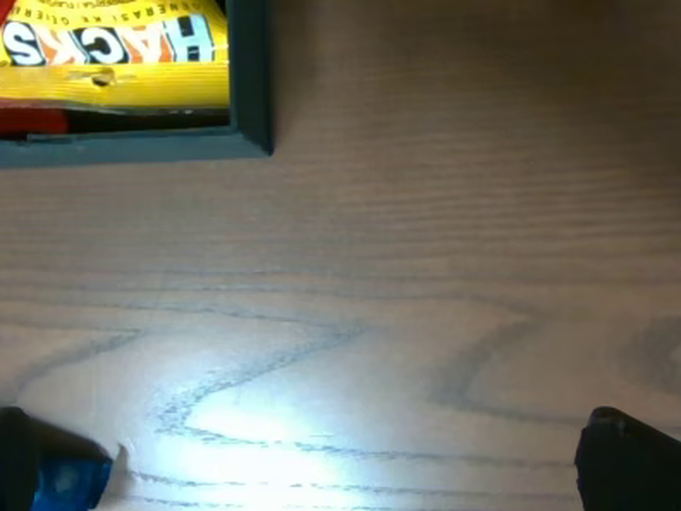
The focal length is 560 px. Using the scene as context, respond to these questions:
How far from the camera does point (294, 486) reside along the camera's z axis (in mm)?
282

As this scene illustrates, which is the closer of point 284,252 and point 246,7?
point 246,7

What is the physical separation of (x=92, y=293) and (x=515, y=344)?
0.694 ft

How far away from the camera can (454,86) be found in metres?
0.268

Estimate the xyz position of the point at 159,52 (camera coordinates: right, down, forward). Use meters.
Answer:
(-0.073, -0.082, 0.219)

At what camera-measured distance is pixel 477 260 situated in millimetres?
274

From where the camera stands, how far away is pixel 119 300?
27.6cm

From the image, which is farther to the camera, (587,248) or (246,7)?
(587,248)

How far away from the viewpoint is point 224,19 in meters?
0.221

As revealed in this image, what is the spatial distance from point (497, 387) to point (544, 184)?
0.329 ft

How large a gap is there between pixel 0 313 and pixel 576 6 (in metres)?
0.321

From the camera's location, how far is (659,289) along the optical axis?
27.4 cm

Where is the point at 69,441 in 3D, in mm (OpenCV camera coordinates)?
(-141, 96, 281)

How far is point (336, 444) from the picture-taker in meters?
0.280

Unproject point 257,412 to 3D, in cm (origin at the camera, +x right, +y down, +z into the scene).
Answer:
(-4.2, 7.9, 27.9)

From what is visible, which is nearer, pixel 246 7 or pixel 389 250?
pixel 246 7

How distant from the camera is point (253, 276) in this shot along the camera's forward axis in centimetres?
27.5

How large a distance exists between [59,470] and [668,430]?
29.7cm

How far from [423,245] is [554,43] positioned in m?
0.112

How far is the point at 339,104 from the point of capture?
10.58 inches
